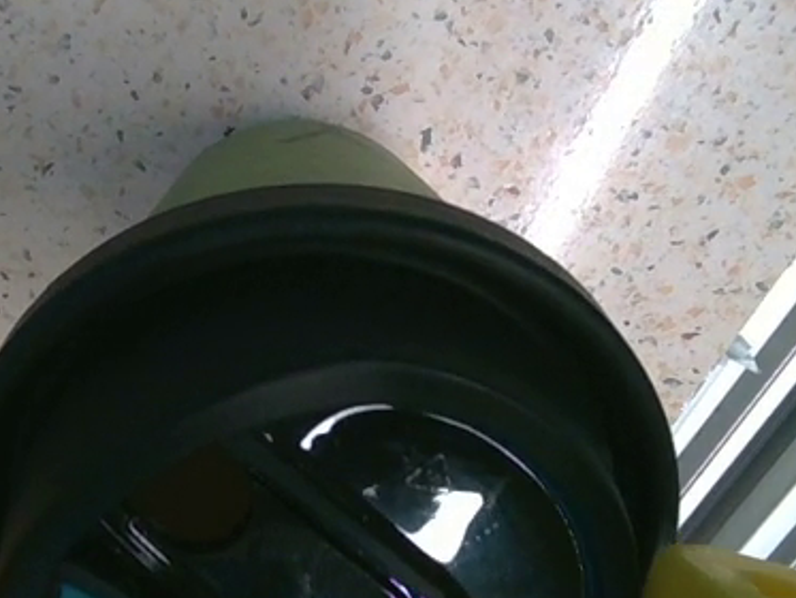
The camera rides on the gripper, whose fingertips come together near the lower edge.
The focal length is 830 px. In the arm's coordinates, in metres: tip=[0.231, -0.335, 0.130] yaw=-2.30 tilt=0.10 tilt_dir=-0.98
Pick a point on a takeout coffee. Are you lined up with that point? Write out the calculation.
Takeout coffee: pixel (319, 515)
Spot straight below the gripper: (297, 583)
Gap right in the picture ~ 0.002 m
Gap up in the picture ~ 0.013 m
Picture right, in the arm's axes = (cos(yaw), sin(yaw)) = (cos(-2.30), sin(-2.30)) = (-0.666, -0.746)
Picture up, in the arm's axes = (-sin(yaw), cos(yaw)) = (0.746, -0.666)
Move = gap right * picture right + gap up * picture up = 0.002 * (-0.666, -0.746) + 0.013 * (0.746, -0.666) = (0.008, -0.010) m
Goal = tip + move = (0.231, -0.335) + (0.008, -0.010) = (0.239, -0.345) m
Length of the move = sqrt(0.008**2 + (-0.010)**2) = 0.013 m
Lined up (within 0.02 m)? 0.013 < 0.02, so yes
